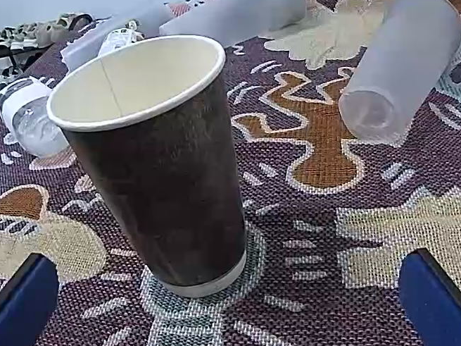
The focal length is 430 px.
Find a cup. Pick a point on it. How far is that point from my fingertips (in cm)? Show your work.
Where the fingertips would meet: pixel (229, 248), depth ≈ 12.9 cm
Cup: pixel (160, 161), depth ≈ 18.4 cm
Ahead = object depth − fingertip depth = 18.4 − 12.9 = 5.5 cm
Right of the fingertips ≈ -2.9 cm
Down from the fingertips ≈ -2.3 cm
Straight-line distance = √(ahead² + right² + down²) = √(5.5² + (-2.9)² + (-2.3)²) = 6.6 cm
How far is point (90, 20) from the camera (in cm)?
206.8
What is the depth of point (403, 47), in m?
0.343
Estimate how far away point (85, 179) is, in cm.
37.7
